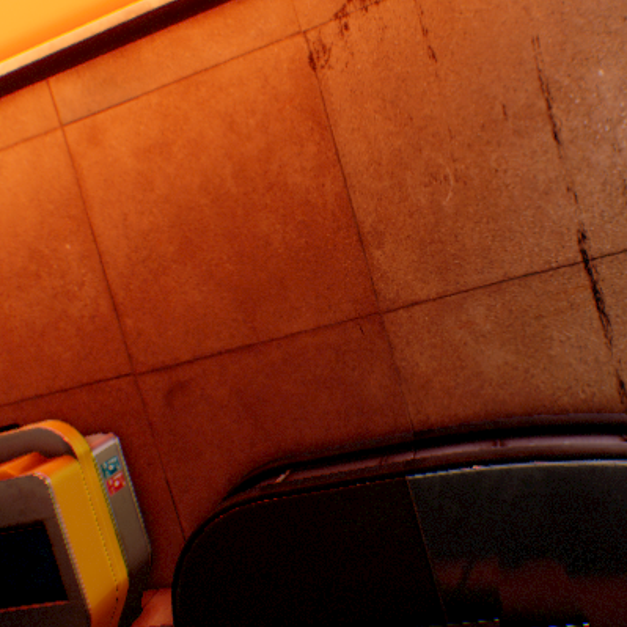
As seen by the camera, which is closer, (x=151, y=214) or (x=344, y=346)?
(x=344, y=346)

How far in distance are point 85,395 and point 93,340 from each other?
35 cm

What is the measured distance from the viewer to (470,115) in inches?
90.2

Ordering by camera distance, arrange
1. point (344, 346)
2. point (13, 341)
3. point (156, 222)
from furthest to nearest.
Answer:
point (13, 341), point (156, 222), point (344, 346)

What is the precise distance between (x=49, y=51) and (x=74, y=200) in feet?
2.62

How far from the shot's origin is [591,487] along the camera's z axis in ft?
6.40

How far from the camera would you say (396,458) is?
246 centimetres

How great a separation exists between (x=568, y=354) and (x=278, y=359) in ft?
4.93

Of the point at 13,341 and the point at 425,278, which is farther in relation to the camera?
the point at 13,341

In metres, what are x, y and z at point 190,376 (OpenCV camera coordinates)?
(-0.69, 0.35, 3.03)

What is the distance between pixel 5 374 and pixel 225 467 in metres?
1.56

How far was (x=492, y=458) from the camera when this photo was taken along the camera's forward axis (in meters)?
2.06

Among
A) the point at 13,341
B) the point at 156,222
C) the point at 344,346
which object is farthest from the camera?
the point at 13,341

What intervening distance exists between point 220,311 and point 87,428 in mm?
1186

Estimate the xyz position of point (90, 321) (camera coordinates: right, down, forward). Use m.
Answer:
(-1.31, 0.03, 3.18)

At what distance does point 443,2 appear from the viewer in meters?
2.23

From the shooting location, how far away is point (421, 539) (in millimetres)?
2217

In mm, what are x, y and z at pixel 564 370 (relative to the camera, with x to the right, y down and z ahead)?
(1236, 274, 2370)

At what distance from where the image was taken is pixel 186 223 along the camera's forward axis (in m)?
2.87

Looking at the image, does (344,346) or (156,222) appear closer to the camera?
(344,346)

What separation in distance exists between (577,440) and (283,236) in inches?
68.3

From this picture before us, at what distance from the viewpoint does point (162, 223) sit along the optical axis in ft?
9.56

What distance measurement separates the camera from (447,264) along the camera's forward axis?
2.46 m
